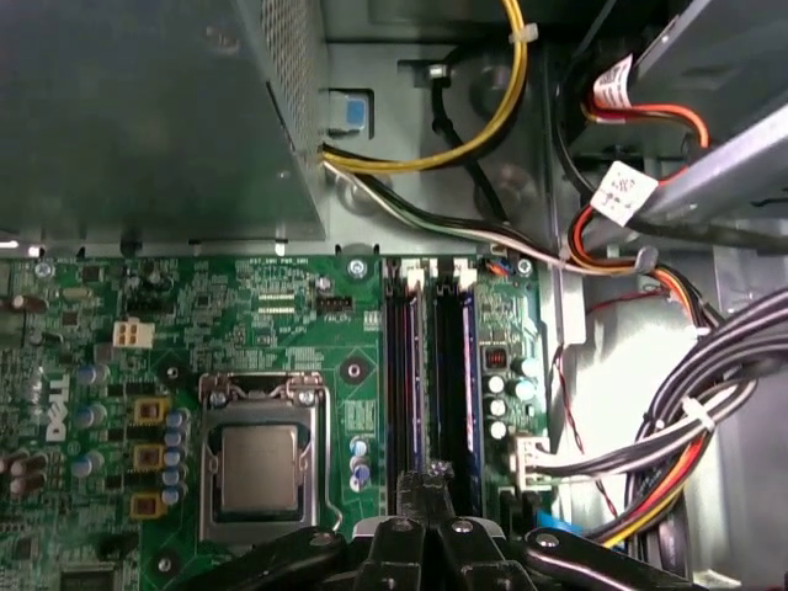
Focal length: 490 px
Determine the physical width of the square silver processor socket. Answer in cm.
3.0 cm.
